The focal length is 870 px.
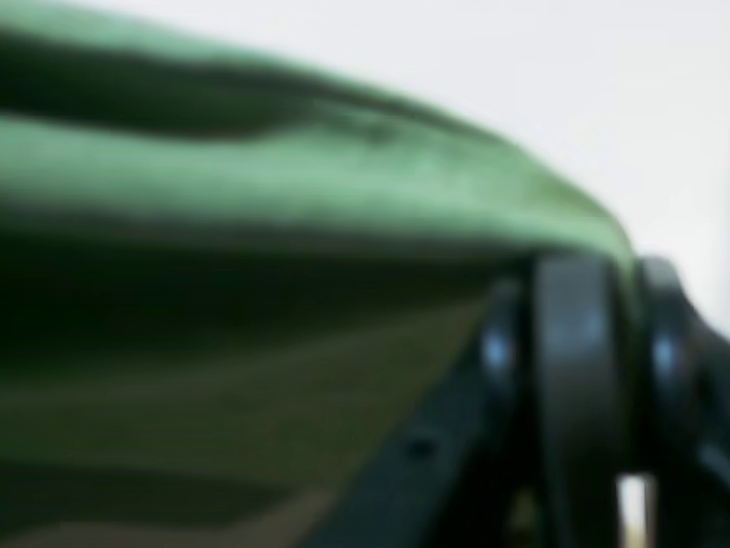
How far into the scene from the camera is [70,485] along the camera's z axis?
0.710 feet

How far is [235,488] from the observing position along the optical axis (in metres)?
0.21

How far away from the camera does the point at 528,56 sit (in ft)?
0.85

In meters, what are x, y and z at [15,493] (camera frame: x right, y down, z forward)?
(-0.074, 0.049, 0.216)

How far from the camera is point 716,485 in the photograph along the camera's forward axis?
0.266 ft

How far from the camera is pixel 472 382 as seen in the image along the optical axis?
9.7 centimetres

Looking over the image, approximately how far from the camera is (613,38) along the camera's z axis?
0.862 feet

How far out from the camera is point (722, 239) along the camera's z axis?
0.813 ft

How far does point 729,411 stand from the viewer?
0.268 feet

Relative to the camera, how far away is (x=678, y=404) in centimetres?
8.8
